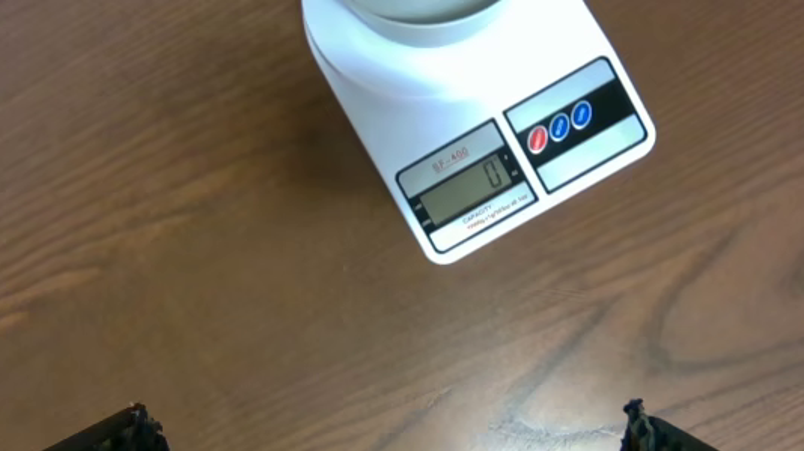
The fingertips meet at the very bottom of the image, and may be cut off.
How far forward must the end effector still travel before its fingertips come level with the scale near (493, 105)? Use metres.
around 0.225 m
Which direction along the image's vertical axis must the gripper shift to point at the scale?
up
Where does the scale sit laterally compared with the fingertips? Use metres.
0.057 m to the right
